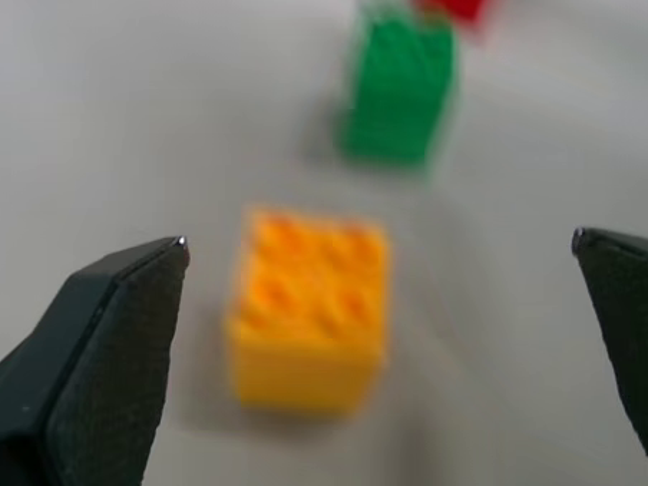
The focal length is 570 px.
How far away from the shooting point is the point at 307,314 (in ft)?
0.396

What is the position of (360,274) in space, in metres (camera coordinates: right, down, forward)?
(0.008, 0.007, 0.128)

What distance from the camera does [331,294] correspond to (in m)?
0.124

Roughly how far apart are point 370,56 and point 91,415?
0.435ft

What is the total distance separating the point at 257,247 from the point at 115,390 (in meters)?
0.065

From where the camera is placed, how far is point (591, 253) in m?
0.097

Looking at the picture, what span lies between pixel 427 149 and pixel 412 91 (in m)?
0.023

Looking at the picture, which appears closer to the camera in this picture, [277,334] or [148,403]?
[148,403]

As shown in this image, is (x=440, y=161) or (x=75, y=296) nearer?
(x=75, y=296)

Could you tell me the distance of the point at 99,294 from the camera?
0.235ft

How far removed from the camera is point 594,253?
0.316ft

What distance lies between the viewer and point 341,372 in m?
0.124

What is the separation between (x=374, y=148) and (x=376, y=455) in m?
0.094

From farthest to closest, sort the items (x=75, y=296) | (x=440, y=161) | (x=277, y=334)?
1. (x=440, y=161)
2. (x=277, y=334)
3. (x=75, y=296)

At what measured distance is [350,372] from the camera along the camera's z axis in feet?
0.405

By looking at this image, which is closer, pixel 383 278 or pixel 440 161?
pixel 383 278

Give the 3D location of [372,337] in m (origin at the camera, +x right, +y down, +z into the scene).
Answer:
(0.010, 0.020, 0.119)

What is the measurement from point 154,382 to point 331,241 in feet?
0.198

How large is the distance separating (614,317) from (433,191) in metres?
0.108

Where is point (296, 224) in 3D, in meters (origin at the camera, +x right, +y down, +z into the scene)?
(-0.007, -0.005, 0.137)

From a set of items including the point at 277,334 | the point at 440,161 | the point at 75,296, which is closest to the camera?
the point at 75,296

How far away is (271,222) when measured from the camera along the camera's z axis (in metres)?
0.136

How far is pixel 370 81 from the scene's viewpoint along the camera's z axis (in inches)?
6.50
